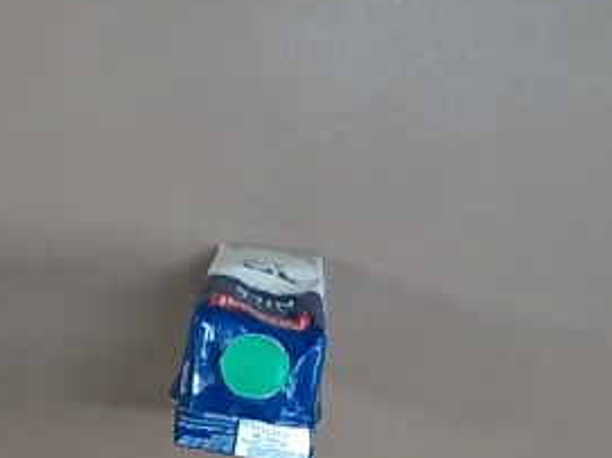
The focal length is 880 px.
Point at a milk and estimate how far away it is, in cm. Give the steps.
Pixel: (251, 373)
Edges: (189, 340), (322, 365)
Apparent size = sqrt((322 - 189)**2 + (365 - 340)**2) = 135 px
Physical size ~ 7.0 cm
Depth = focal length * physical size / apparent size = 880 * 7.0 / 135 = 45.6 cm
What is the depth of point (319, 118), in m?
0.613
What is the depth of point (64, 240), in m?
0.641
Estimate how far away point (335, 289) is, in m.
0.636
